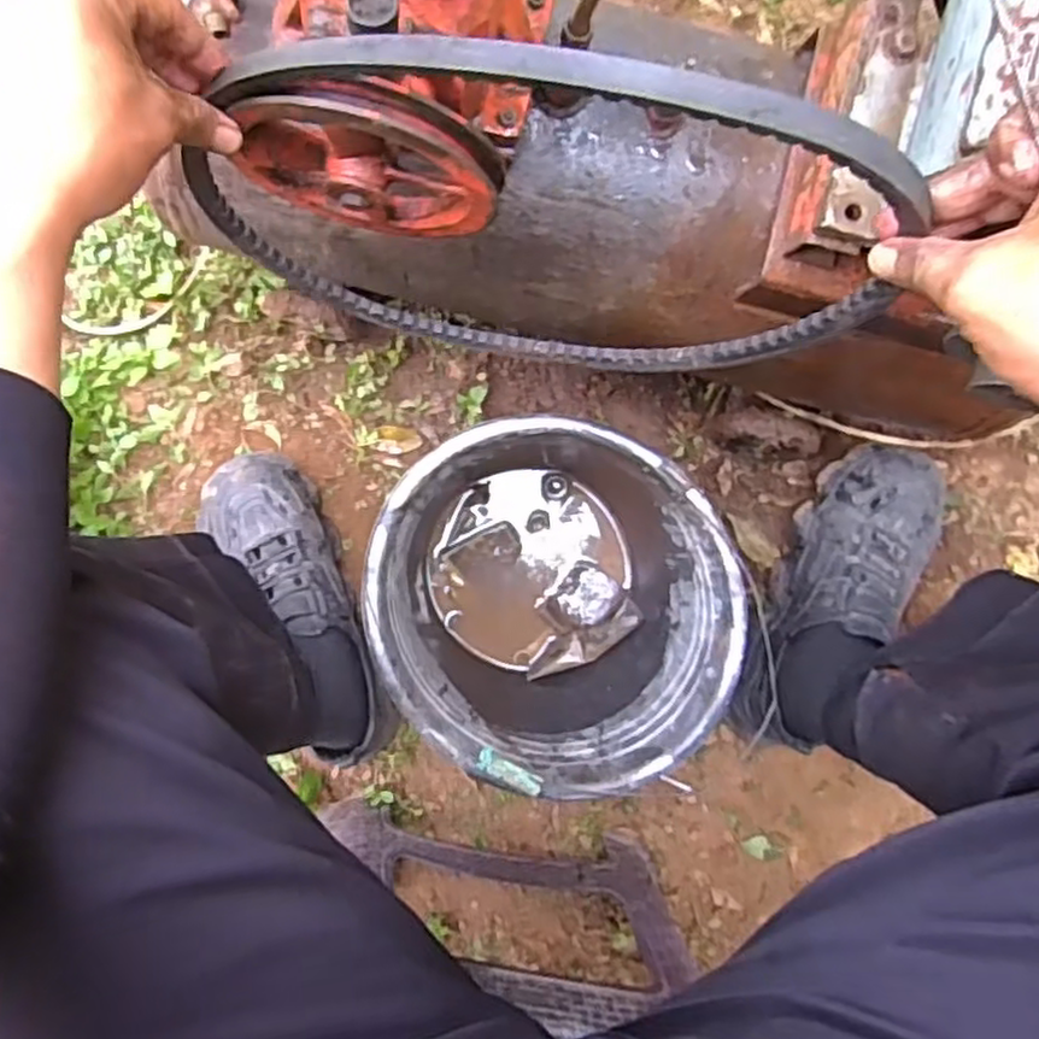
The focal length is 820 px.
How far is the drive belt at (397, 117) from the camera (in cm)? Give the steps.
Opposite edges: (208, 98), (929, 199)
Physical span ≈ 39.3 cm
Apparent span = √((929 − 208)² + (199 − 98)²) = 728 px
Distance = focal length × physical span ÷ apparent span = 820 × 39.3 ÷ 728 = 44.3 cm
